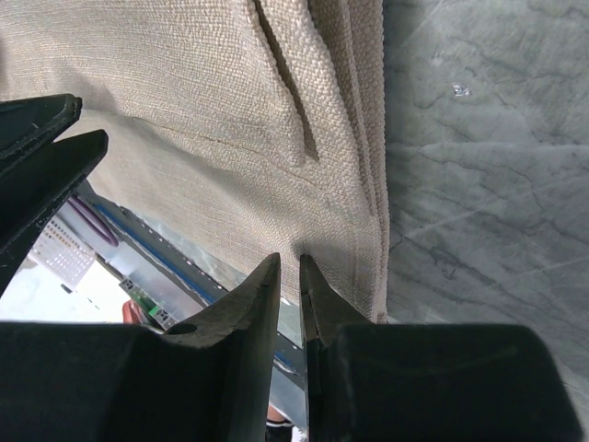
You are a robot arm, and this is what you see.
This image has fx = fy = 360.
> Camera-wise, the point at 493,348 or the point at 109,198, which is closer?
The point at 493,348
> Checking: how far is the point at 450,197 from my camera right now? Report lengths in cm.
9.2 centimetres
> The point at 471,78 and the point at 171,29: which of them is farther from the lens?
The point at 171,29
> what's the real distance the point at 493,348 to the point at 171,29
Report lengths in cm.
10.4 centimetres
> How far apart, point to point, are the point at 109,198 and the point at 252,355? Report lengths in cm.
24.3 centimetres
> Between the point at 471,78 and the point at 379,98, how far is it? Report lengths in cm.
1.9 centimetres
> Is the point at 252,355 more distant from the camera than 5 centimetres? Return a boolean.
True
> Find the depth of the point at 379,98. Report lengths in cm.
8.0 centimetres
